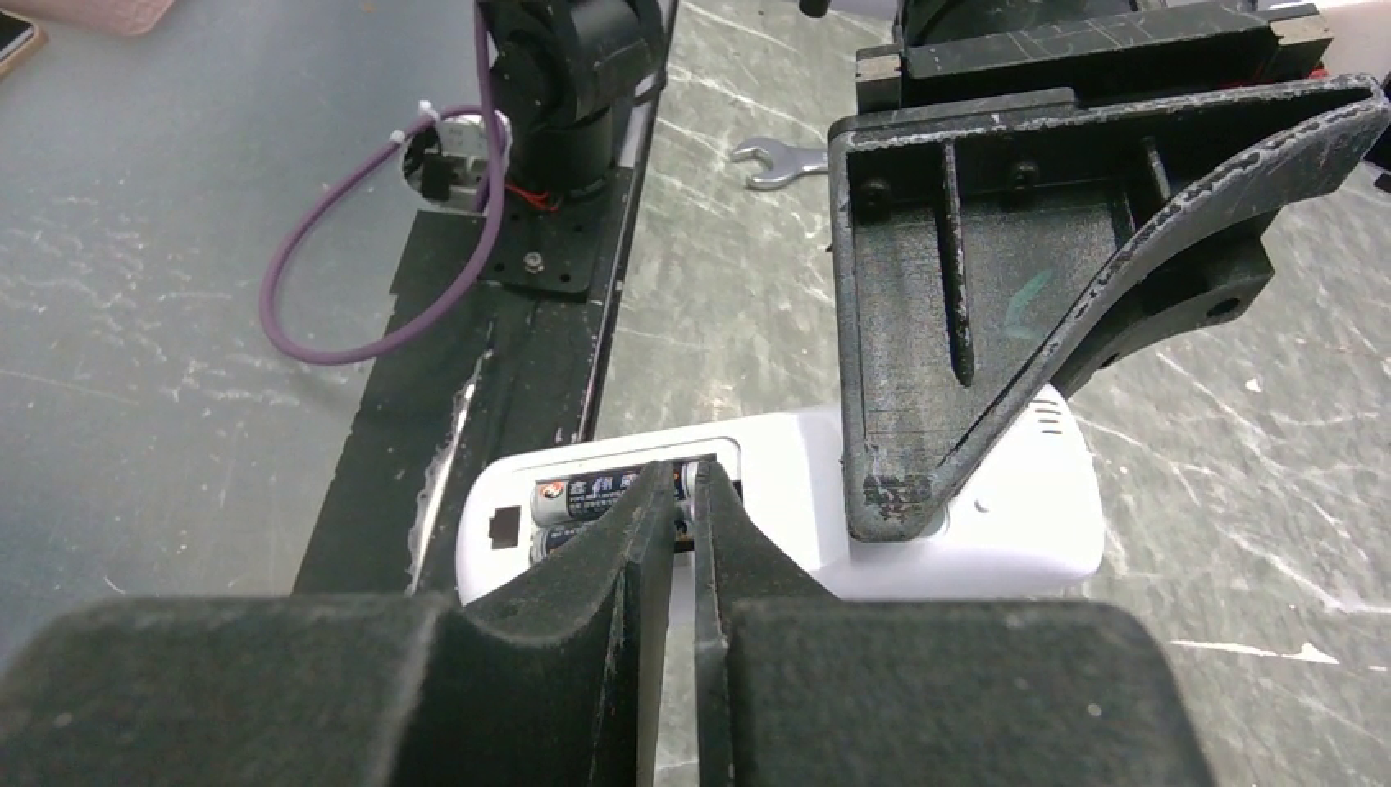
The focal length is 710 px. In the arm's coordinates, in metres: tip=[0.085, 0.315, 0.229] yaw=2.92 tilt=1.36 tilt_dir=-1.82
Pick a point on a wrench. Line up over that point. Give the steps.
Wrench: pixel (789, 163)
Spot straight below the gripper: (638, 644)
Error right in the picture: about 0.094 m
Error up in the picture: about 0.331 m
Picture right, in the arm's axes = (cos(yaw), sin(yaw)) = (cos(2.92), sin(2.92)) = (-0.976, 0.220)
Picture up, in the arm's axes = (-sin(yaw), cos(yaw)) = (-0.220, -0.976)
Move = error right * picture right + error up * picture up = 0.094 * (-0.976, 0.220) + 0.331 * (-0.220, -0.976) = (-0.165, -0.302) m
Goal = tip + move = (0.085, 0.315) + (-0.165, -0.302) = (-0.080, 0.013) m
Length of the move = sqrt((-0.165)^2 + (-0.302)^2) = 0.344 m
Lined up before moving (within 0.02 m)? 0.344 >= 0.02, so no
